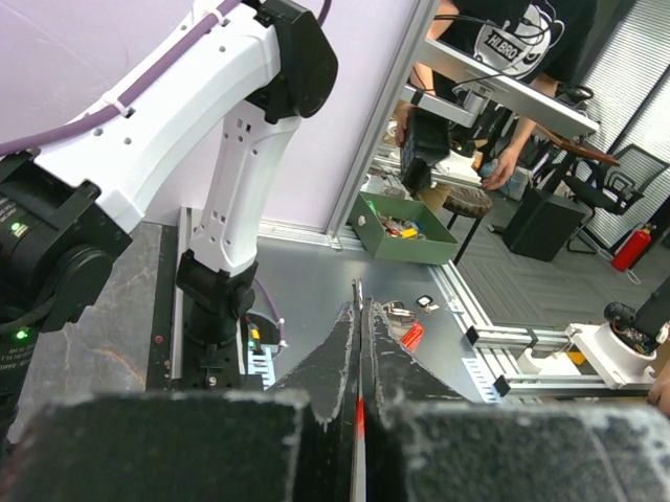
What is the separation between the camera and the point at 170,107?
1.005 feet

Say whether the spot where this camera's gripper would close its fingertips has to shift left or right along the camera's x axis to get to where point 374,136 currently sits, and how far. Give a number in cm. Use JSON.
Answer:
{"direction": "right", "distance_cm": 6.5}

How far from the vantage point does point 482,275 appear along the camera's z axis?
2741mm

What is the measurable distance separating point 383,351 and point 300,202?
81.3cm

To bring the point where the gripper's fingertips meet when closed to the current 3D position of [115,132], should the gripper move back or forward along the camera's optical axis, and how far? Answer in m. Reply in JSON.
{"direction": "forward", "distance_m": 0.146}

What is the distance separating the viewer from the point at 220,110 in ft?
1.11

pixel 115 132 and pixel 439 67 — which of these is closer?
pixel 115 132

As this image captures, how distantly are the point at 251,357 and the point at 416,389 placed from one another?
579 mm

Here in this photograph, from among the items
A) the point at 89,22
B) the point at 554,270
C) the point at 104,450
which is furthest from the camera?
the point at 554,270

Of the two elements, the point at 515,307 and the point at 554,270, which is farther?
the point at 554,270

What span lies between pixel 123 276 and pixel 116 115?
0.42 metres

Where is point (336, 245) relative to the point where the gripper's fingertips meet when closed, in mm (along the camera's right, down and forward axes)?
(-4, -31, 780)

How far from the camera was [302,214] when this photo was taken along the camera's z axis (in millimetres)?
916

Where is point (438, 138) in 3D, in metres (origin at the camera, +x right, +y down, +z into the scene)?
(0.230, -0.250, 0.990)

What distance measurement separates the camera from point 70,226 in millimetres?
265

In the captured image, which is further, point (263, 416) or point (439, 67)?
point (439, 67)

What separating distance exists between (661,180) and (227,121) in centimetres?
430.2

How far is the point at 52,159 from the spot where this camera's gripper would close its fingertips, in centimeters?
23.5

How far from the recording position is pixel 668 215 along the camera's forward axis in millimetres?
3606

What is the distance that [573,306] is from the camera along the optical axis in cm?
281.2

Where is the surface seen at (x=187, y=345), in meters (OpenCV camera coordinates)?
(-0.189, 0.123, 0.598)

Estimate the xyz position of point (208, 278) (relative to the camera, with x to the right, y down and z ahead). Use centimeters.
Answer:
(-14.2, 3.1, 52.4)

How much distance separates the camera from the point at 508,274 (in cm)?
288.2

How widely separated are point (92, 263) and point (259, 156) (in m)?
0.20

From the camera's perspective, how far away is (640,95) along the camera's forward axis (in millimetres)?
3769

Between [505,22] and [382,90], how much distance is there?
11.30 inches

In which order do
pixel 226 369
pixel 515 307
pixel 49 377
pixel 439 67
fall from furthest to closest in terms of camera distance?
pixel 515 307 > pixel 439 67 > pixel 226 369 > pixel 49 377
